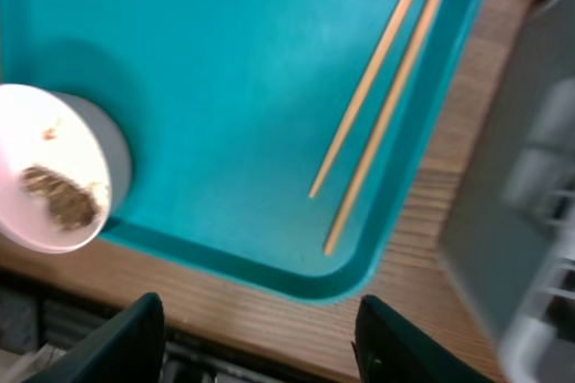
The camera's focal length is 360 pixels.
### Give the along-axis distance from the fingertip plane to the bowl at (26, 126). In millimetres, please.
About 188 millimetres.

### Could you tell me how far to the left or right the bowl is from the fingers? In millimetres, please.
Left by 175 millimetres.

